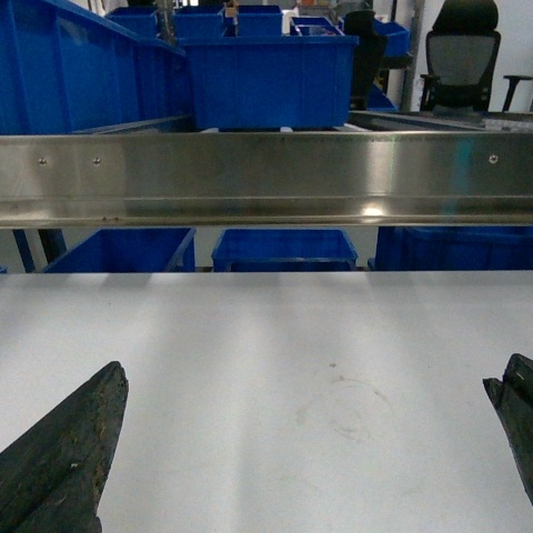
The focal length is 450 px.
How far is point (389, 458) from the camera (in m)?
0.33
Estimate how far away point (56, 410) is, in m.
0.08
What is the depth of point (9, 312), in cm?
49.5
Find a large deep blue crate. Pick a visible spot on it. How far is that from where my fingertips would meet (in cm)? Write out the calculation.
Where the fingertips would meet: at (316, 378), depth ≈ 10.0 cm
Large deep blue crate: at (252, 82), depth ≈ 90.4 cm
Forward = object depth - fingertip depth = 90.4 - 10.0 = 80.4 cm
Right of the fingertips ≈ -5.9 cm
Down from the fingertips ≈ -41.2 cm
Straight-line distance = √(forward² + right² + down²) = √(80.4² + (-5.9)² + (-41.2)²) = 90.5 cm
